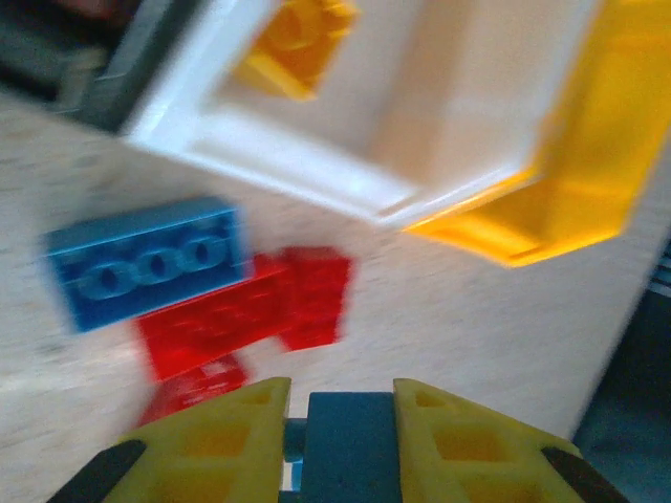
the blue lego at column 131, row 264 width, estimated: 36 mm
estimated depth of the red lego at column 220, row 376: 181 mm
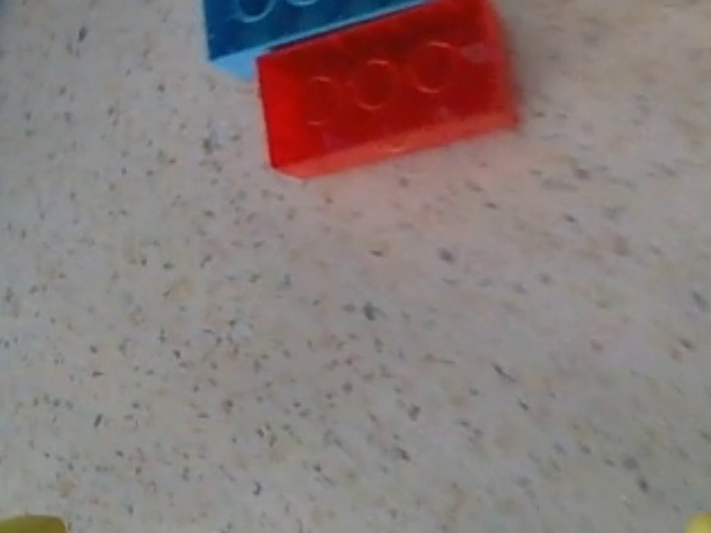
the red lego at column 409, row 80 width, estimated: 34 mm
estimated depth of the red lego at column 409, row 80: 220 mm
